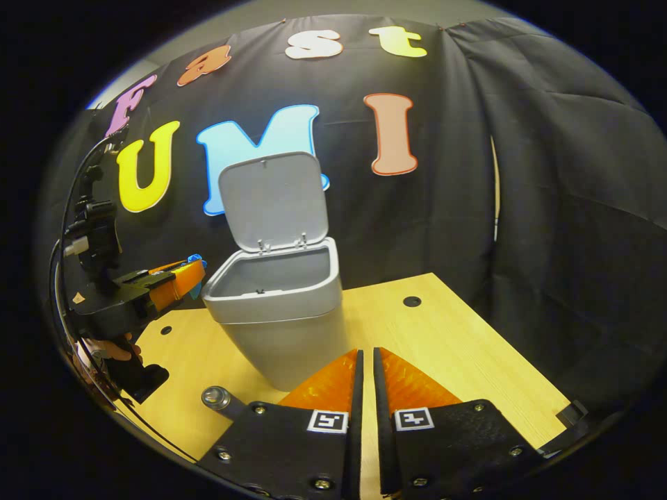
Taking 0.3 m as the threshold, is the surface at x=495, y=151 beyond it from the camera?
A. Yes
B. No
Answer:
A
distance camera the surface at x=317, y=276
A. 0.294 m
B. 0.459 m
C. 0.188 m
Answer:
B
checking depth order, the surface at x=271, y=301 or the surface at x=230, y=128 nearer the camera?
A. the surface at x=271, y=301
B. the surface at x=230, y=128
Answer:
A
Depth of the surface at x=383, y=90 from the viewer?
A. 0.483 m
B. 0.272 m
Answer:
A
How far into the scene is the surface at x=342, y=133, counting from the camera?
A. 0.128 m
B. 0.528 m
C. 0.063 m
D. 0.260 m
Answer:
B
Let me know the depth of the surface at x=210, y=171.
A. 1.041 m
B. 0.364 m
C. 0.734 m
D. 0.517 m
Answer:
D
